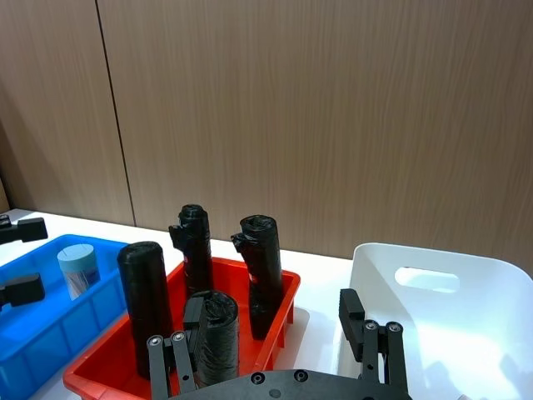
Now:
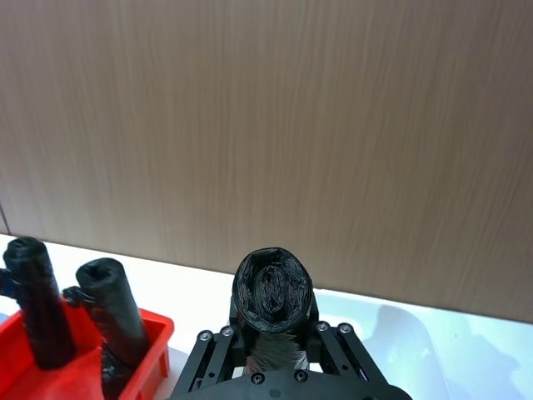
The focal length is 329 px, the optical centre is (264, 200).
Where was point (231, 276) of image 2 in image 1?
[325, 258]
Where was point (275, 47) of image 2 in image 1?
[374, 59]
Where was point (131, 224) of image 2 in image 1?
[239, 212]
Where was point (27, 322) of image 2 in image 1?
[188, 271]
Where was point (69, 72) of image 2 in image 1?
[203, 88]
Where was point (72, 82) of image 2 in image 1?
[205, 96]
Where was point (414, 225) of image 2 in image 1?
[498, 207]
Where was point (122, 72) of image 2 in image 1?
[245, 85]
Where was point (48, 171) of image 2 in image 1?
[175, 168]
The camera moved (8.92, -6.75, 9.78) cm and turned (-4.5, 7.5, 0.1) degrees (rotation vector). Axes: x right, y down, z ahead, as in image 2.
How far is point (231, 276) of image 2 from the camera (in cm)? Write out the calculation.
Match in image 1: (325, 258)
Lens distortion: small
With the camera's turn undone = (325, 258) rotated by (4.5, -7.5, -0.1) degrees = (281, 231)
Disparity in x = 281 - 231 = 50 px
Pixels from centre = 281 - 264 = 17 px
Depth = (focal length · move right - pixels from centre · move ahead) / disparity = (329 · 8.92 - 17 · 9.78) / 50 = (2934.68 - 166.26) / 50 = 2768.42 / 50 = 55.4 cm
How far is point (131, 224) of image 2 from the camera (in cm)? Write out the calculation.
Match in image 1: (239, 212)
Lens distortion: small
With the camera's turn undone = (239, 212) rotated by (4.5, -7.5, -0.1) degrees = (195, 186)
Disparity in x = 195 - 131 = 64 px
Pixels from centre = 195 - 264 = -69 px
Depth = (focal length · move right - pixels from centre · move ahead) / disparity = (329 · 8.92 - (-69) · 9.78) / 64 = (2934.68 - (-674.82)) / 64 = 3609.5 / 64 = 56.4 cm
